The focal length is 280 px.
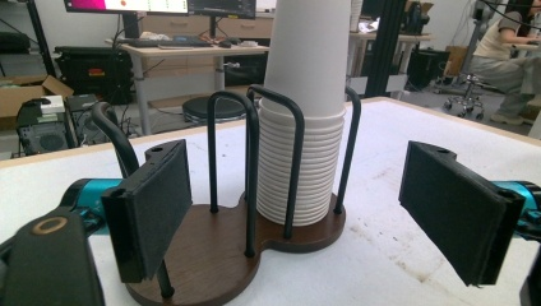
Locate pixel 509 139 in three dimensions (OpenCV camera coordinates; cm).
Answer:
(45.5, -2.5, 52.2)

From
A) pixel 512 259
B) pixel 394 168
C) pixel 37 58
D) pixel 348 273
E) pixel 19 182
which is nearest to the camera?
pixel 348 273

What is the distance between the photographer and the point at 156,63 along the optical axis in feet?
5.866

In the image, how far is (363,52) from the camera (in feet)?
7.715

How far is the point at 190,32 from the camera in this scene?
219.3 centimetres

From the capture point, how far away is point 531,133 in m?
2.181

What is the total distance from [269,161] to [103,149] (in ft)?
0.927

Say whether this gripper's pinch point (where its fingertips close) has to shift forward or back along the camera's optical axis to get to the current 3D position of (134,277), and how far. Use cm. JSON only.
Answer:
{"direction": "back", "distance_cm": 4.3}

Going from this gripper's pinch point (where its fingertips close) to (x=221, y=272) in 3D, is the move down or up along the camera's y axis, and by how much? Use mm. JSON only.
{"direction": "down", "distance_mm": 81}

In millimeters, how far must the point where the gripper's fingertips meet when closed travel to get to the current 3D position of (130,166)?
78

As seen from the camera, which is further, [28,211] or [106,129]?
[28,211]

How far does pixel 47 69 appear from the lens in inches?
96.21

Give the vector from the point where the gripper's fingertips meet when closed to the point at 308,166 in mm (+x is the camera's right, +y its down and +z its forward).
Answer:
(21, 4, 115)

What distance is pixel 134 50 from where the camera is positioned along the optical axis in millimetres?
1301

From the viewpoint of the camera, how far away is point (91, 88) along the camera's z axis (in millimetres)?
2387

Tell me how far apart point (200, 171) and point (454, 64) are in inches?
201.53

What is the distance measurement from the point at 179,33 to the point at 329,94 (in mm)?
2277

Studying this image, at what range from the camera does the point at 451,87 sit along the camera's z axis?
3.878 m

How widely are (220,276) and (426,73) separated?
449.9cm

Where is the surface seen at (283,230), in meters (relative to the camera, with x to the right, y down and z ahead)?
(0.012, 0.069, 0.249)

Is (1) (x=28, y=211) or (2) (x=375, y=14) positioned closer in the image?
(1) (x=28, y=211)

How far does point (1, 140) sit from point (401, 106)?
1.986 meters

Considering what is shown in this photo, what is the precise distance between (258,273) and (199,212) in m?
0.083

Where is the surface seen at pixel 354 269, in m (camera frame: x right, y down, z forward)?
(0.069, 0.096, 0.227)

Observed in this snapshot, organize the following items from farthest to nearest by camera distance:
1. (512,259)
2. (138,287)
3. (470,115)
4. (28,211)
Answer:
(470,115) → (28,211) → (512,259) → (138,287)

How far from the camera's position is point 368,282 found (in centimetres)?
21.6

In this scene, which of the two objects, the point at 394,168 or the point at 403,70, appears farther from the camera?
the point at 403,70
